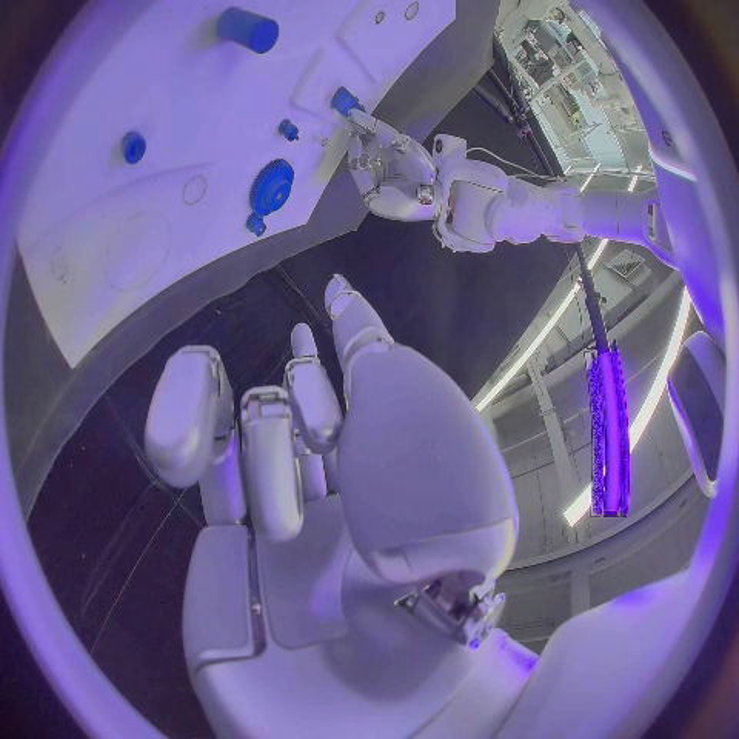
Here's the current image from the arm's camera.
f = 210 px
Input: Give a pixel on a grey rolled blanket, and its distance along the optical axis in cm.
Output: Not in the image.
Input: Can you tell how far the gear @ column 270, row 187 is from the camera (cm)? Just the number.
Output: 18.5
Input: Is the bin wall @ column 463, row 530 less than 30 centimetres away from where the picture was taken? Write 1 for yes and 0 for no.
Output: Can't see any bin wall.
